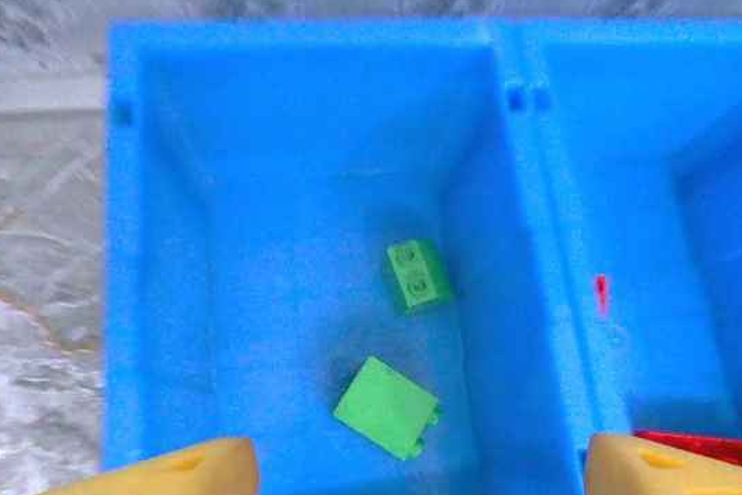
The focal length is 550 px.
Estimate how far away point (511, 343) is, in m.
0.22
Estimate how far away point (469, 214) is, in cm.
26.5
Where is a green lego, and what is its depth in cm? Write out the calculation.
Pixel: (382, 405)
Edge pixels: (351, 385), (422, 431)
Size in pixels = sqrt((422 - 351)^2 + (431 - 385)^2) = 85 px
Real size: about 3.8 cm
Distance from the camera = focal length * real size / size in pixels = 550 * 3.8 / 85 = 24.6 cm
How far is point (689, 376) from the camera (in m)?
0.31
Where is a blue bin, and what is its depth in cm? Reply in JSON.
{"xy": [665, 160], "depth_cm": 34.0}
